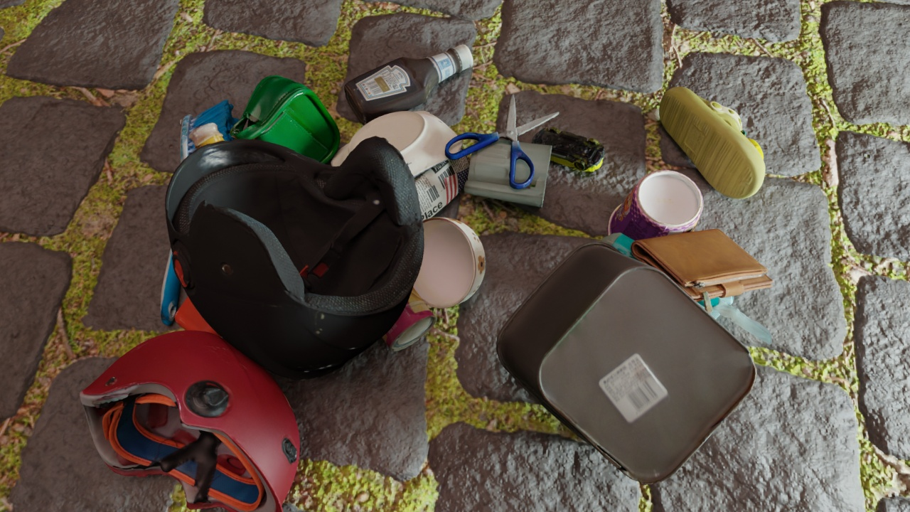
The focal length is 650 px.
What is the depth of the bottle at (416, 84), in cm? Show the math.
Endpoints: (349, 106), (473, 57)
Actual size ≈ 19.8 cm
Apparent size = √((473 − 349)² + (106 − 57)²) = 133 px
Distance from the camera = focal length × actual size / apparent size = 650 × 19.8 / 133 = 96.8 cm
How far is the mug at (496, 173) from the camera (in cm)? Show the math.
Endpoints: (469, 163), (548, 176)
Actual size ≈ 10.6 cm
Apparent size = √((548 − 469)² + (176 − 163)²) = 80 px
Distance from the camera = focal length × actual size / apparent size = 650 × 10.6 / 80 = 86.1 cm
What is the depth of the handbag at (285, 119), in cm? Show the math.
Endpoints: (244, 109), (340, 136)
Actual size ≈ 13.4 cm
Apparent size = √((340 − 244)² + (136 − 109)²) = 100 px
Distance from the camera = focal length × actual size / apparent size = 650 × 13.4 / 100 = 87.1 cm
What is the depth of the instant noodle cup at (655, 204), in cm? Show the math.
Endpoints: (609, 218), (703, 201)
Actual size ≈ 12.4 cm
Apparent size = √((703 − 609)² + (218 − 201)²) = 96 px
Distance from the camera = focal length × actual size / apparent size = 650 × 12.4 / 96 = 84.0 cm
